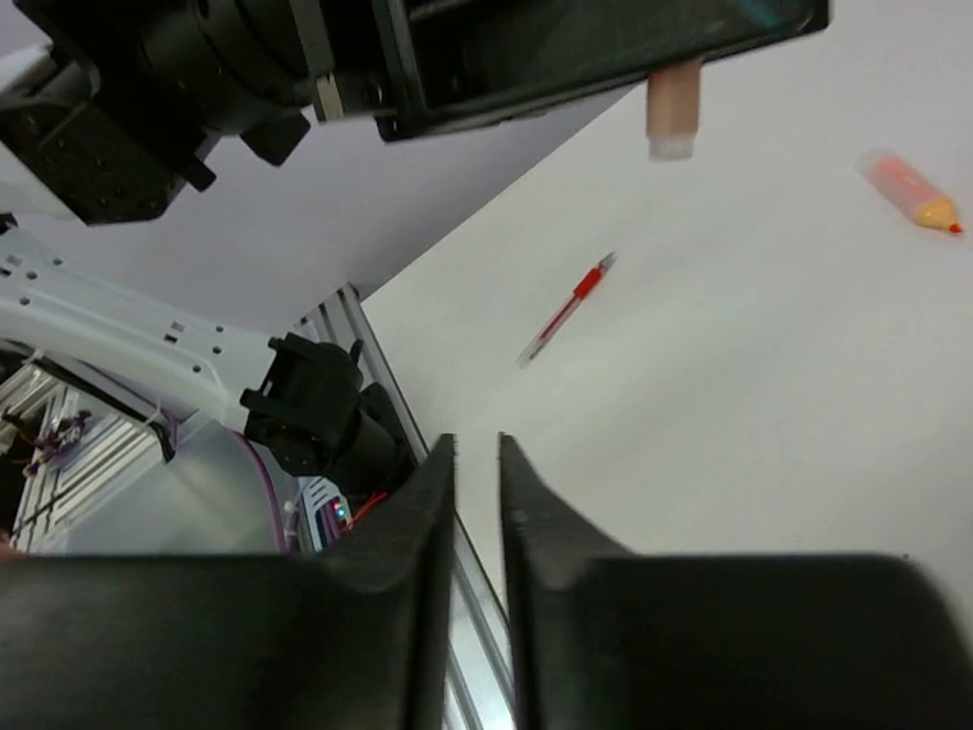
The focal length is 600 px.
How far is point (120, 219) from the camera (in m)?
0.244
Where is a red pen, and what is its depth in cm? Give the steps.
Pixel: (596, 274)
Edges: (521, 363), (613, 254)
Span in pixels = √((613 - 521)² + (363 - 254)²) = 143 px
Actual span ≈ 13.1 cm
Depth = focal length × actual span / span in pixels = 600 × 13.1 / 143 = 55.0 cm
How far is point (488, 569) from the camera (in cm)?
41.9
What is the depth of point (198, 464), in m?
0.686
